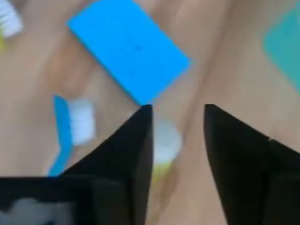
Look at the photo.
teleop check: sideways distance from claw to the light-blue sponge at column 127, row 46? left by 3.8cm
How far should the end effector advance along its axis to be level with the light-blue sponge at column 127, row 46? 15.1cm
